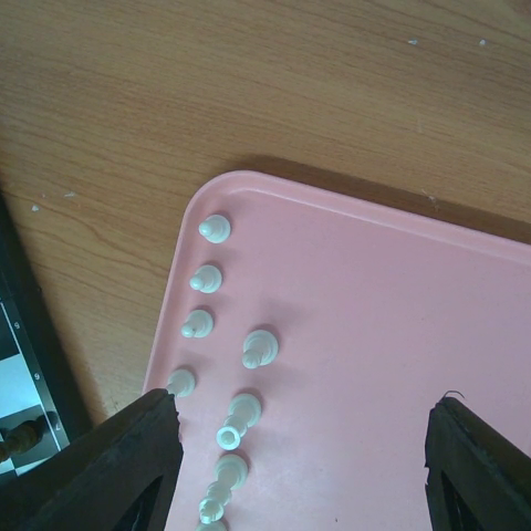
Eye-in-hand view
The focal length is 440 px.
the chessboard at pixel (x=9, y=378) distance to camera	251 mm
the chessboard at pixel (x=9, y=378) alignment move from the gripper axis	left by 174 mm, then down by 97 mm
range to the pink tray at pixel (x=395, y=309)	237 mm
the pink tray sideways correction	right by 48 mm
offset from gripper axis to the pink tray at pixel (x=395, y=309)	right by 48 mm, then down by 53 mm
